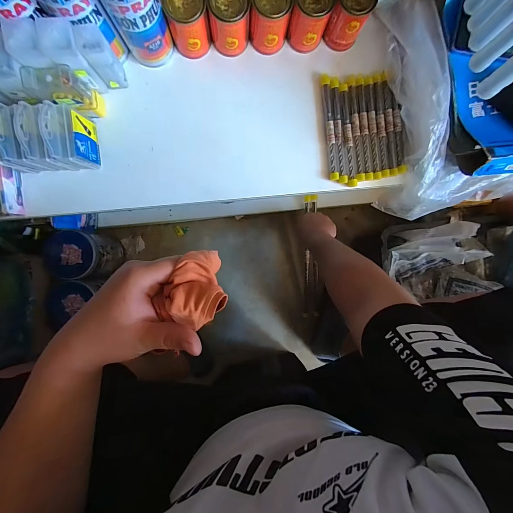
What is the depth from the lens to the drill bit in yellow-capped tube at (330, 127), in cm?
41.3
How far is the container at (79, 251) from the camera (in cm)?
65.6
